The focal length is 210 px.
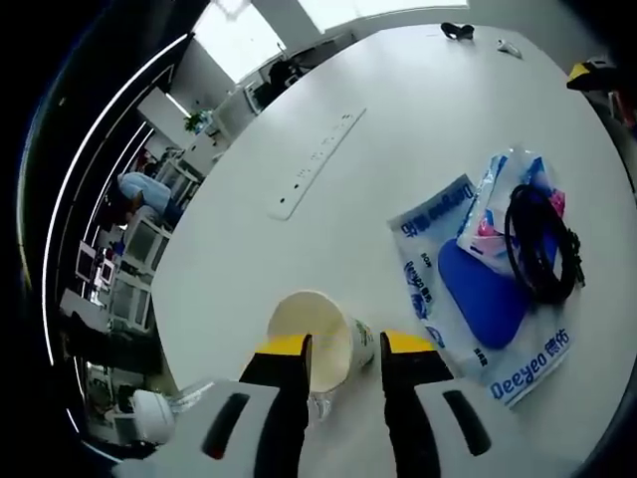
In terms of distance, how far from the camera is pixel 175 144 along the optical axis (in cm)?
341.9

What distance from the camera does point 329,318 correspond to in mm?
141

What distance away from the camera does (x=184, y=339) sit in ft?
1.075

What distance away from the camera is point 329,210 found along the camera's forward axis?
28.5 centimetres

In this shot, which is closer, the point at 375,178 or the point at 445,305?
the point at 445,305

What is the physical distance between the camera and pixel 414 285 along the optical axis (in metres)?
0.185

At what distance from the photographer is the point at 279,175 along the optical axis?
1.286ft

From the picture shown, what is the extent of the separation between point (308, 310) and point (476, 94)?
0.464 metres

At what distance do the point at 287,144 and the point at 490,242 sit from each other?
1.496 ft

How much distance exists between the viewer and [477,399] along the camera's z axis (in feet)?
0.139

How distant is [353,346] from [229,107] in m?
1.781

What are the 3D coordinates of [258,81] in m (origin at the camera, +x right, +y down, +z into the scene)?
(-1.139, -2.319, 2.144)

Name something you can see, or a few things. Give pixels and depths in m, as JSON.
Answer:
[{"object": "tabletop", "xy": [398, 129], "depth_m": 0.300}]

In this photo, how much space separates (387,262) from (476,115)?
29.5 centimetres

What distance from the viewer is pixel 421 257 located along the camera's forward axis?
19.1 centimetres

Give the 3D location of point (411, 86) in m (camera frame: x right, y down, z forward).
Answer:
(0.164, -0.359, 0.354)

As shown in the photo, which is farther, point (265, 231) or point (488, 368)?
point (265, 231)

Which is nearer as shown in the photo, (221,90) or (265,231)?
(265,231)
